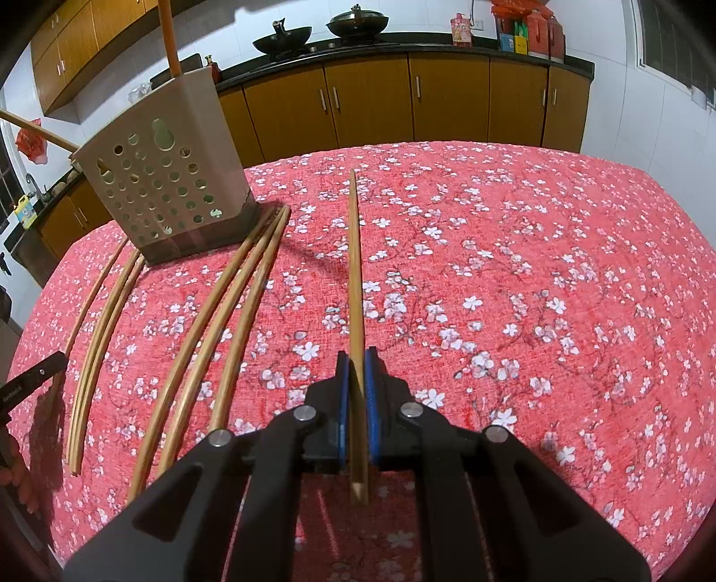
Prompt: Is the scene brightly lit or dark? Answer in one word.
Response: Bright

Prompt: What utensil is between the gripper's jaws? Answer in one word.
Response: Chopstick

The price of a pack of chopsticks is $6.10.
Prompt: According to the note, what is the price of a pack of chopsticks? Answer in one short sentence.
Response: A pack of chopsticks costs $6.10.

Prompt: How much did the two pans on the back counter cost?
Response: The photo can't show what the pans cost, so I can't tell.

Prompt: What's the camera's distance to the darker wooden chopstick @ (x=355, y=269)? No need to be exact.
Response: 16 centimeters

